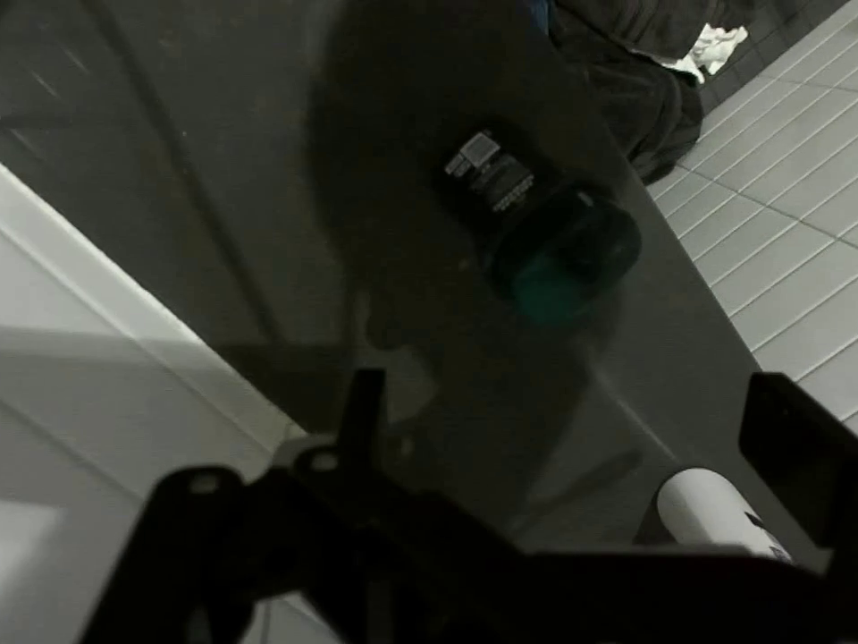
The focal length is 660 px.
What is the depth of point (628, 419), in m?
0.38
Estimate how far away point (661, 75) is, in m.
1.16
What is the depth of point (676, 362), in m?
0.37
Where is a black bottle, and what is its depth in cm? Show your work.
Pixel: (557, 238)
Endpoints: (481, 270), (570, 180)
Size in pixels = √((570 - 481)² + (270 - 180)²) = 127 px
True size ≈ 3.7 cm
Depth = focal length · true size / size in pixels = 660 · 3.7 / 127 = 19.2 cm
